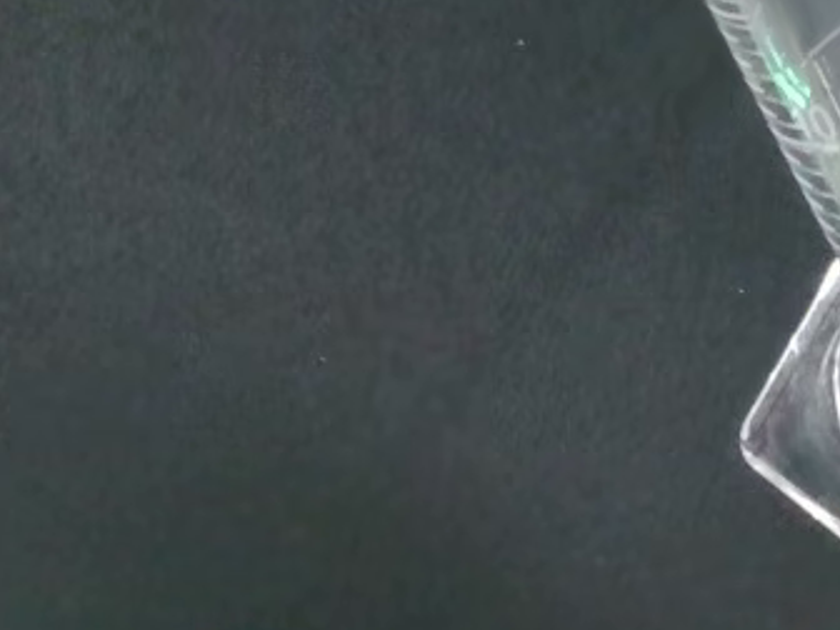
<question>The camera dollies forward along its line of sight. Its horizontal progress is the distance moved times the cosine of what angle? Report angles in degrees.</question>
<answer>59°</answer>
